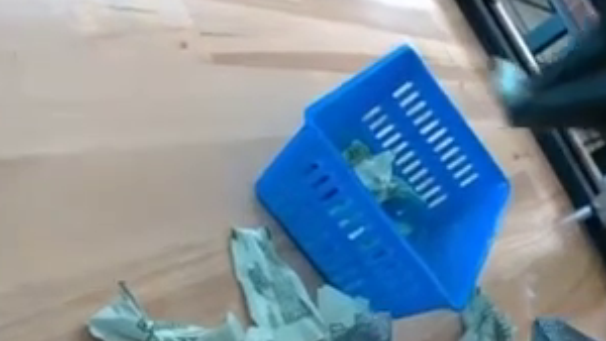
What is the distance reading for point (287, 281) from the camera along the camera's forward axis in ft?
0.95

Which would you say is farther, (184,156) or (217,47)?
(217,47)

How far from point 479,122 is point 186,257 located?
39.4 cm

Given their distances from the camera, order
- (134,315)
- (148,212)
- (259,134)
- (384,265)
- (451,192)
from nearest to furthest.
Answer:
(134,315), (148,212), (384,265), (259,134), (451,192)

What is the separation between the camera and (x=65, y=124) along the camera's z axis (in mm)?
271

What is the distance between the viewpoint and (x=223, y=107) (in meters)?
0.34

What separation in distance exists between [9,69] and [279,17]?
7.93 inches

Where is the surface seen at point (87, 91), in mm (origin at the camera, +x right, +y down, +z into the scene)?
(-85, -31, 287)

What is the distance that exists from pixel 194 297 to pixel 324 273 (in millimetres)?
75

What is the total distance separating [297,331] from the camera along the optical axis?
0.28 m

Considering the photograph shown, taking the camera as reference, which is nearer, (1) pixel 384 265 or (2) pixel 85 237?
(2) pixel 85 237

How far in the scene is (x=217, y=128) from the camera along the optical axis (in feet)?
1.09

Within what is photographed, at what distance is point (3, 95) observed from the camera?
0.26 meters

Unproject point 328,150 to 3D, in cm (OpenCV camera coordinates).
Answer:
(1.2, -0.8, 28.7)

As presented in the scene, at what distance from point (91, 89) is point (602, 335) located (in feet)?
1.53

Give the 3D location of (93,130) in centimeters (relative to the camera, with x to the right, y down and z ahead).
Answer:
(-8.1, -1.5, 27.9)

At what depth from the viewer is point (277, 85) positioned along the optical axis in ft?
1.28

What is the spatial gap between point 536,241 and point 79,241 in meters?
0.41

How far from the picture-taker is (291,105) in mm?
389

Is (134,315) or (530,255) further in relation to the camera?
(530,255)

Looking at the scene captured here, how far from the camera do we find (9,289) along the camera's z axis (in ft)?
0.72

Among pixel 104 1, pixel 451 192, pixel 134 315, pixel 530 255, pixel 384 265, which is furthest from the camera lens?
pixel 530 255

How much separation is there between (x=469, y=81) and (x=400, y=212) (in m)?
0.28
